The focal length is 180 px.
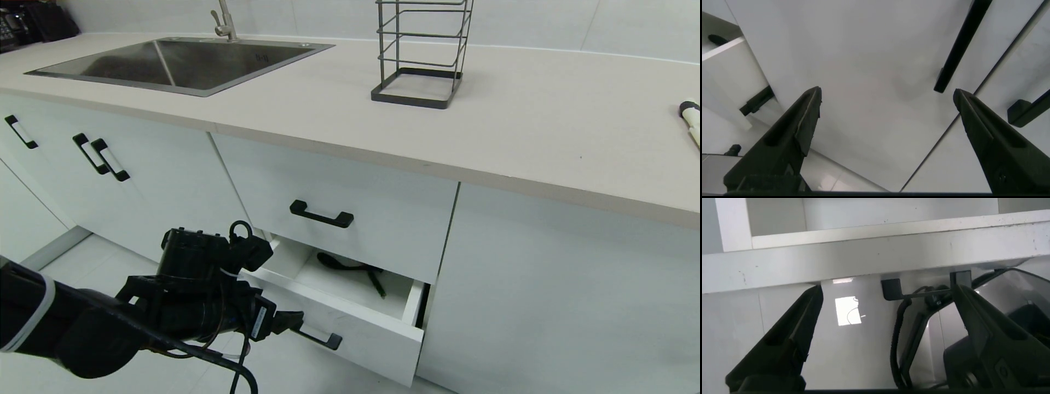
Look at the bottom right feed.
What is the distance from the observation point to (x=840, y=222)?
320mm

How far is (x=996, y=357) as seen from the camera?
83mm

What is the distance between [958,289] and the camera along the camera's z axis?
12.0 cm
